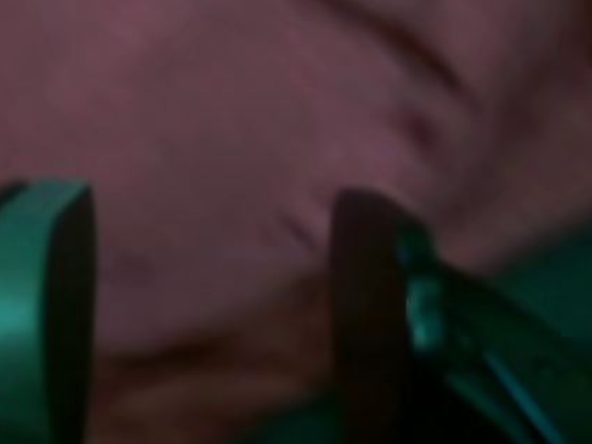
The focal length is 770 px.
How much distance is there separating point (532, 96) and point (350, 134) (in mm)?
50

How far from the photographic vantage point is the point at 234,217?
24.4 cm

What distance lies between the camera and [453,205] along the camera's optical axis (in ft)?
0.725

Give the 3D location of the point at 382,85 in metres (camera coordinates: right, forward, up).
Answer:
(0.024, 0.235, 0.039)

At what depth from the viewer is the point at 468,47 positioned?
0.748 feet

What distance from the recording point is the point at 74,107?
27.4cm

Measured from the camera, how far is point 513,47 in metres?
0.224

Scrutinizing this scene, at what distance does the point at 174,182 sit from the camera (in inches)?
10.01

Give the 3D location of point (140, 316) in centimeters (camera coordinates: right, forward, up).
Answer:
(-5.2, 25.1, -3.2)

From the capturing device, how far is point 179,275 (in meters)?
0.248

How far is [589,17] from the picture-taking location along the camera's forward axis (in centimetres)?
21.7

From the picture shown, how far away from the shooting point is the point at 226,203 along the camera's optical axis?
246 millimetres

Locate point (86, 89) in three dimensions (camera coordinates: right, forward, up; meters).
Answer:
(-0.075, 0.274, 0.046)
